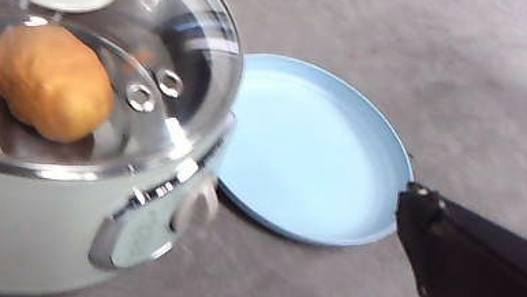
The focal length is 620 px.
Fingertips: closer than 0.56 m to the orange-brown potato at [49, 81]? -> Yes.
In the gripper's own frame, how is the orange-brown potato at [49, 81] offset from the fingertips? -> 0.087 m to the left / 0.060 m down / 0.237 m forward.
